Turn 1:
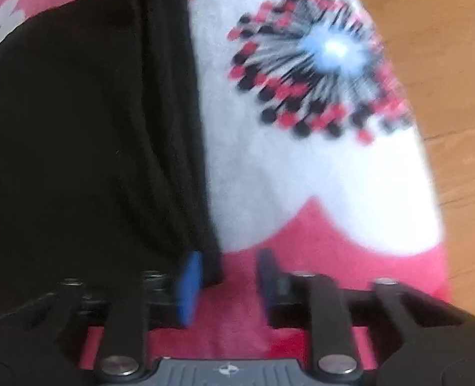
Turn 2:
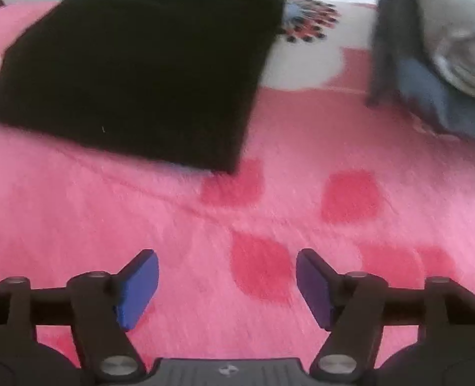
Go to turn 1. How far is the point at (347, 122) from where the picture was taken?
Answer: about 19.4cm
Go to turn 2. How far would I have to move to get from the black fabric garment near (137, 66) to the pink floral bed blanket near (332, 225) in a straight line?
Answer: about 21.7cm
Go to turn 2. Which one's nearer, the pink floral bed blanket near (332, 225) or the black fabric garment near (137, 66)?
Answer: the pink floral bed blanket
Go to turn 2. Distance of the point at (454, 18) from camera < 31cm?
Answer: yep
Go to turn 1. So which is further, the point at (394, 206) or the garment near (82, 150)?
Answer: the garment near (82, 150)
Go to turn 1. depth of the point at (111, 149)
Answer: about 22.5cm
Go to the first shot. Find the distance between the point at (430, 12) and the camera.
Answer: about 71.7cm
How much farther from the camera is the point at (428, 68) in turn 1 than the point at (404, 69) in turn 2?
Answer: 48.9cm
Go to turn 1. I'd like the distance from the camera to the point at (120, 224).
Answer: about 20.4cm
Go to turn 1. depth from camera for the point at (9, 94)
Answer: about 30.2cm
